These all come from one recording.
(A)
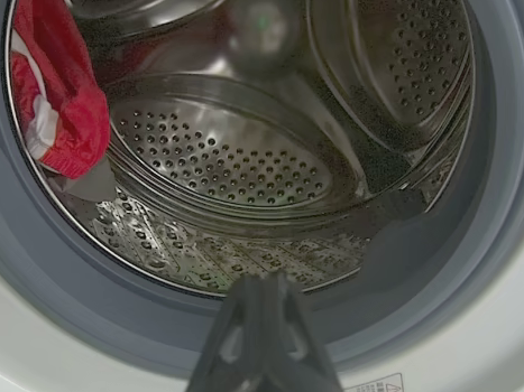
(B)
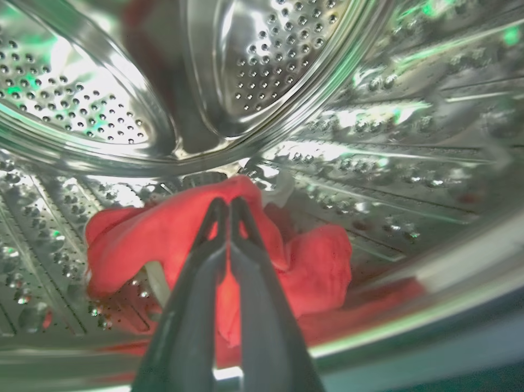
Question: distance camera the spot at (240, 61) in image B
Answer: 32.5 centimeters from the camera.

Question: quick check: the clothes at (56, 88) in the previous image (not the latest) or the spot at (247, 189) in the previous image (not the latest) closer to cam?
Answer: Should be the clothes at (56, 88) in the previous image (not the latest).

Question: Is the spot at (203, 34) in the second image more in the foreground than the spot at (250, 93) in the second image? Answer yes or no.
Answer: Yes.

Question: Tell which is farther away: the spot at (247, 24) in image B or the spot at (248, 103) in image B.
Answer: Looks like the spot at (248, 103) in image B.

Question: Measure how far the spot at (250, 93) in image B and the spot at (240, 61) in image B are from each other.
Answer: Around 4.4 centimeters.

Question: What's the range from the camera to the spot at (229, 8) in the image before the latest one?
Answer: The spot at (229, 8) in the image before the latest one sits about 64.9 centimeters away.

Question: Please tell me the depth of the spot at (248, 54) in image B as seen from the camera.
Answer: About 32.2 centimeters from the camera.

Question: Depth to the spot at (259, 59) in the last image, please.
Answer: Roughly 32.6 centimeters.

